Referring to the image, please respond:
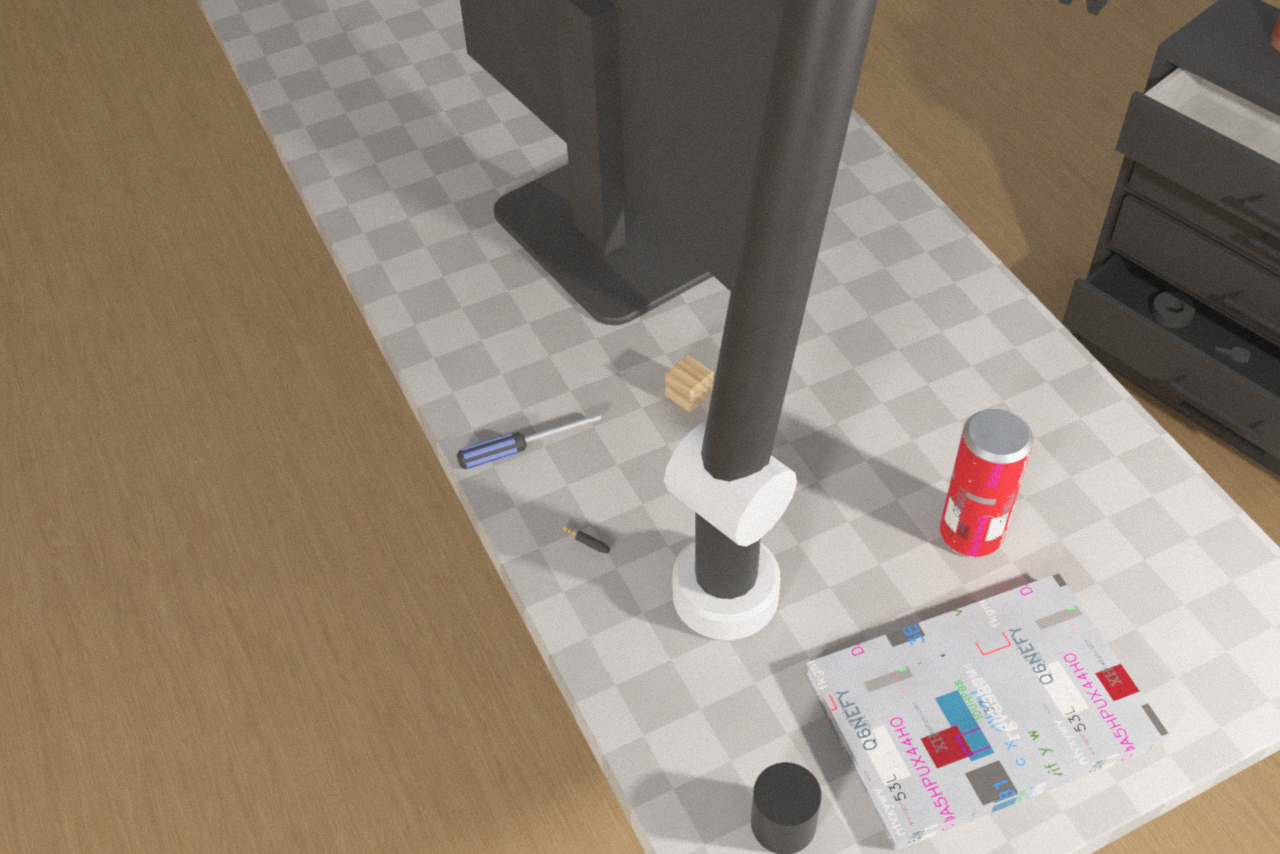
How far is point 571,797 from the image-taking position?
1930 mm

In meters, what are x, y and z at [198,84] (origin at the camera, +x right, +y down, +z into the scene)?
(-0.935, -0.725, 2.972)

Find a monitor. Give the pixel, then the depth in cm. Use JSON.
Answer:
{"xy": [633, 137], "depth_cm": 126.8}

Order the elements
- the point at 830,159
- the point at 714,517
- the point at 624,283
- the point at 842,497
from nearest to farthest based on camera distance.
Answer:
the point at 830,159 → the point at 714,517 → the point at 842,497 → the point at 624,283

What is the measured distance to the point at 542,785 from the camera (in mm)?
1942

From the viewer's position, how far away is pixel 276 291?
8.434 feet

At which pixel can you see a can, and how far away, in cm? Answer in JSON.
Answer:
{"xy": [985, 481], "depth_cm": 107.2}

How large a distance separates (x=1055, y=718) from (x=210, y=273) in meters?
1.98

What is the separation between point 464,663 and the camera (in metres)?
2.07

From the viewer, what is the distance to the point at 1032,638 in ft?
3.56

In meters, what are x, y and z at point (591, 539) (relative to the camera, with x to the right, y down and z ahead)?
(-0.040, 0.093, 1.164)

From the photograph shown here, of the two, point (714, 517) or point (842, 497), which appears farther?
point (842, 497)

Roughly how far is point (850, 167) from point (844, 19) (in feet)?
2.41

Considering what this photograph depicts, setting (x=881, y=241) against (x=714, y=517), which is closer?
(x=714, y=517)

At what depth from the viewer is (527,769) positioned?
195.8cm

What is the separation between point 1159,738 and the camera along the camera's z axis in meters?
1.03

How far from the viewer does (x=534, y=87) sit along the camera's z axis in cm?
139.1

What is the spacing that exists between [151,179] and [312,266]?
0.44 meters

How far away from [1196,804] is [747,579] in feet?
3.71
